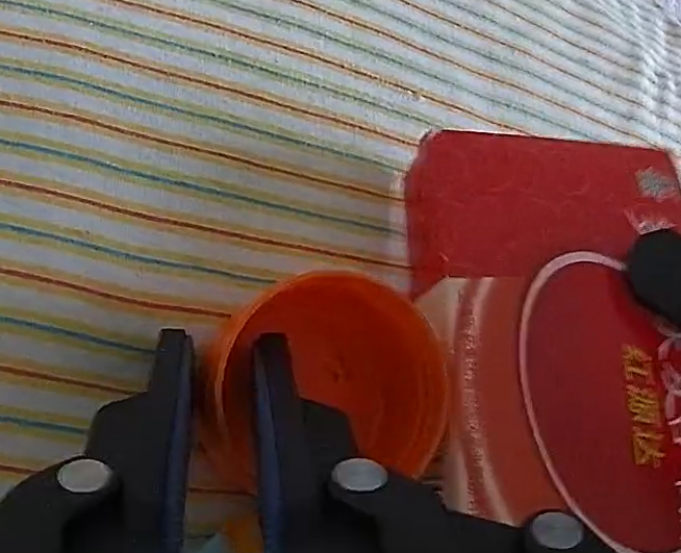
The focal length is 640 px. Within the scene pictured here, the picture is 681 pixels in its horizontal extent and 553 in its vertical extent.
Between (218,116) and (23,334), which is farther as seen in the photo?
(218,116)

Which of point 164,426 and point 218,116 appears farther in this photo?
point 218,116

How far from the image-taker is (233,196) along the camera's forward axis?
0.14m

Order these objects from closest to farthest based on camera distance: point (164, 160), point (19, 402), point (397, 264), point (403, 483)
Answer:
point (403, 483)
point (19, 402)
point (164, 160)
point (397, 264)

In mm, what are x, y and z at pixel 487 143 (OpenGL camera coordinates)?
(36, 31, -149)

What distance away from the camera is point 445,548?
6.9 centimetres

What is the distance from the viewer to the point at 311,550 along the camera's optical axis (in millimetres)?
72

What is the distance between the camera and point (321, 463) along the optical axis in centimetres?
8.5

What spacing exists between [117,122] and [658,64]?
0.27m

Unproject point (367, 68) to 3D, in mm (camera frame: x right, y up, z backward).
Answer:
(8, 57, -172)

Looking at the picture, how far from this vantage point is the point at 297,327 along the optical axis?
119mm

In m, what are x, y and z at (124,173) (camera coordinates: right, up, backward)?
(-0.045, 0.021, -0.127)

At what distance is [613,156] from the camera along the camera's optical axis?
0.16 metres

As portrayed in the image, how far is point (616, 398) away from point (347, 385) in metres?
0.06

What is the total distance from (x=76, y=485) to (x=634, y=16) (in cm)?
33.3

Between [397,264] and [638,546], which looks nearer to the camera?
[638,546]

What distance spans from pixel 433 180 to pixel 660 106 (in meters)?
0.19

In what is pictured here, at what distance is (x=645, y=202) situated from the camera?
15.5 centimetres

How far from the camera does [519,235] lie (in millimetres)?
140

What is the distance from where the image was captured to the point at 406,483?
0.08 metres

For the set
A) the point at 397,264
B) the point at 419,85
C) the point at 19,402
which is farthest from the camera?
the point at 419,85

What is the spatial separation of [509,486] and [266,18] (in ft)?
0.42
